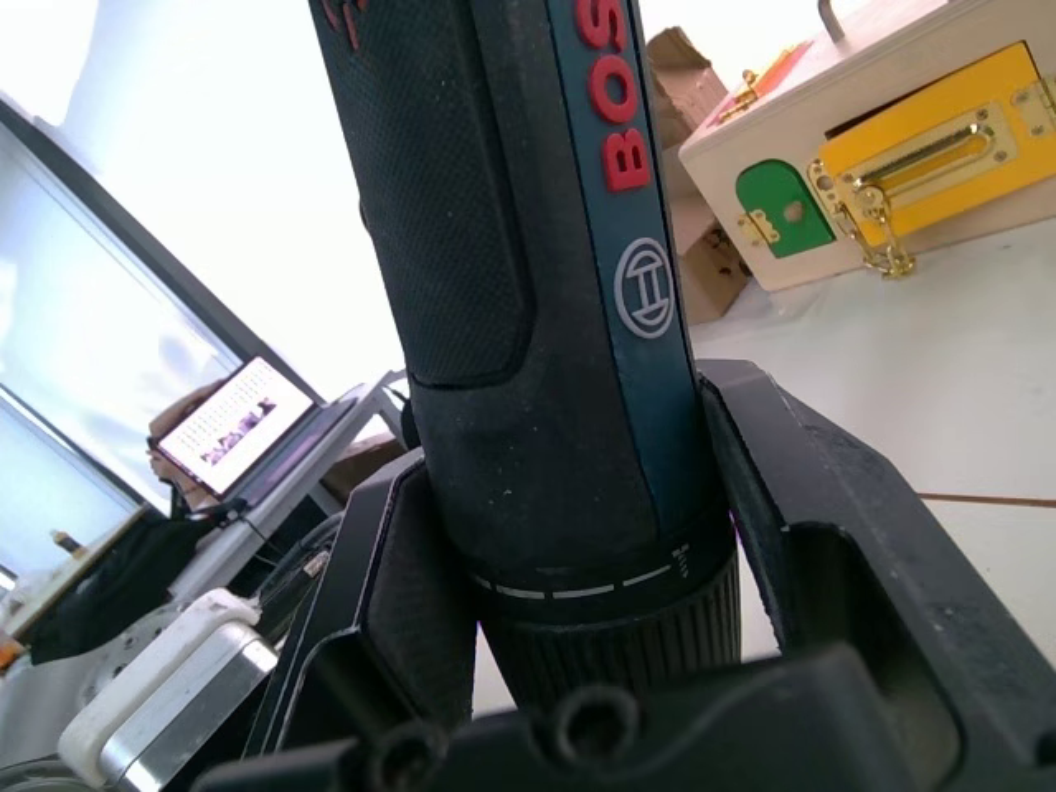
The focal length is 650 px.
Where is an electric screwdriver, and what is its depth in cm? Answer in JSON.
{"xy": [497, 122], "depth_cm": 6.0}
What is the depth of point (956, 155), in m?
0.336
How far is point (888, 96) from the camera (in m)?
0.341
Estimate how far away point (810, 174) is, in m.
0.387
